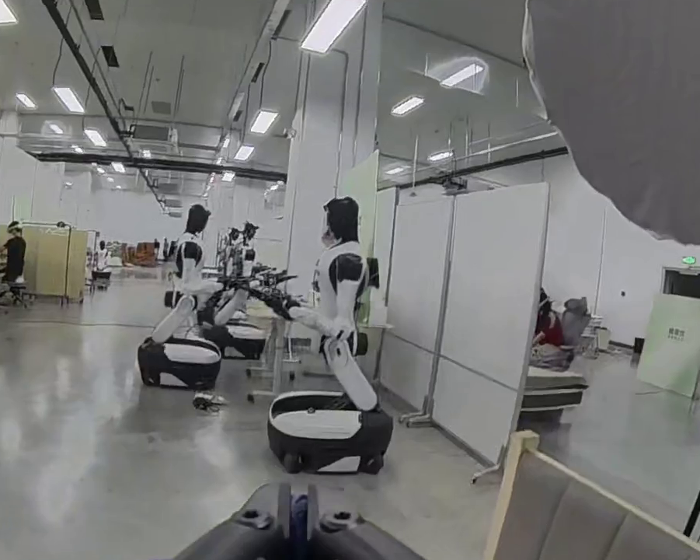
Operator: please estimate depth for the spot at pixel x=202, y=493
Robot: 2.0 meters
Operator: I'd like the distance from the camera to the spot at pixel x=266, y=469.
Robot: 2.4 meters
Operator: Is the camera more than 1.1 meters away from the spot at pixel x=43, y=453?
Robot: yes
